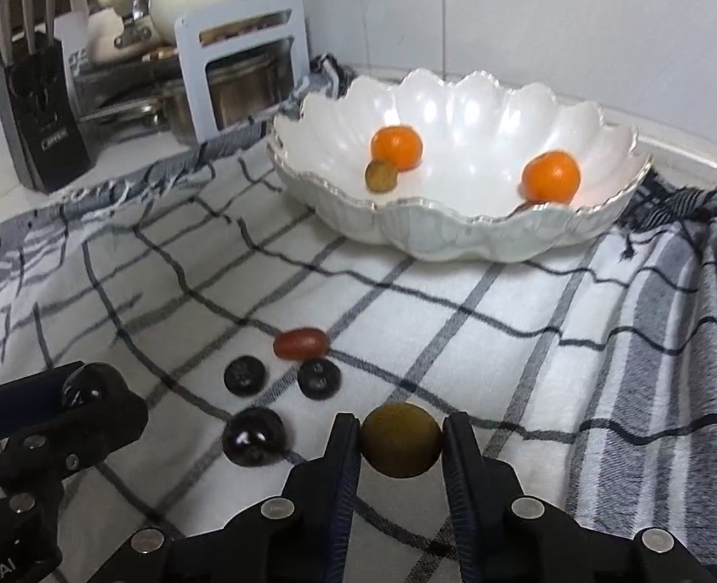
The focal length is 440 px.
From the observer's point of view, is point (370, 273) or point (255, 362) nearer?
point (255, 362)

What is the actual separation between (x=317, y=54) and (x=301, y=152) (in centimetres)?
29.5

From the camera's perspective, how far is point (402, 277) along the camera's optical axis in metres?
0.27

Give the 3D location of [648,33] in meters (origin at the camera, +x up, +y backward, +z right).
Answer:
(0.241, -0.282, 0.255)

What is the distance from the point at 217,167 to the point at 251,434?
0.33 m

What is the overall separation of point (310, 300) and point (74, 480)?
0.17m

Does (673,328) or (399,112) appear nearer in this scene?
(673,328)

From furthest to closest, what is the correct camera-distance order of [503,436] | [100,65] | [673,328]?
[100,65], [673,328], [503,436]

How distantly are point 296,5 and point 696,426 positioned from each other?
566mm

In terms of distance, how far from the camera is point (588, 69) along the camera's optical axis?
344 millimetres

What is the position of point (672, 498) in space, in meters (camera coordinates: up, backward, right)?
(-0.080, -0.122, 0.119)

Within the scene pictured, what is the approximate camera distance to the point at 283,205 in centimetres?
35.8

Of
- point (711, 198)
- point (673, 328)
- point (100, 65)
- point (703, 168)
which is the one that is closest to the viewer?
point (673, 328)

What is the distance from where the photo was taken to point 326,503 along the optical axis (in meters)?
0.08

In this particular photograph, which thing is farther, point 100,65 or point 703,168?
point 100,65

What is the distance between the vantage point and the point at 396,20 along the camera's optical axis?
17.30 inches

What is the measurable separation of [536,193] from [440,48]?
0.798 feet

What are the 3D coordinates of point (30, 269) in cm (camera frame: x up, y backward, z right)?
(2.4, -34.1, -32.4)

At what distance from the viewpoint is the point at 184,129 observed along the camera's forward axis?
50.0 cm

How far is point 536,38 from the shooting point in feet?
1.18

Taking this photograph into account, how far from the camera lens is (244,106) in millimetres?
491

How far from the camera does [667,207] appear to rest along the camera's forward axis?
27.4 centimetres

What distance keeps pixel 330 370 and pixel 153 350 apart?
11.6 centimetres
